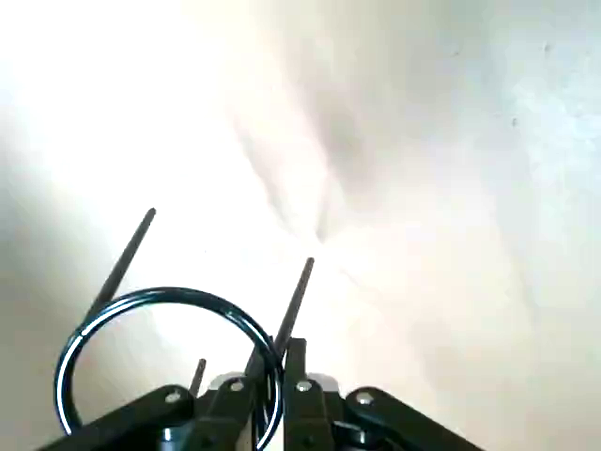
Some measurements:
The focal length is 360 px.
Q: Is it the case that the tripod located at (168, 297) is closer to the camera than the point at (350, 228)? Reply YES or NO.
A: YES.
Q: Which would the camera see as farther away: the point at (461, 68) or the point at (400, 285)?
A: point at (400, 285)
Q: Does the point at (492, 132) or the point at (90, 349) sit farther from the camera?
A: point at (90, 349)
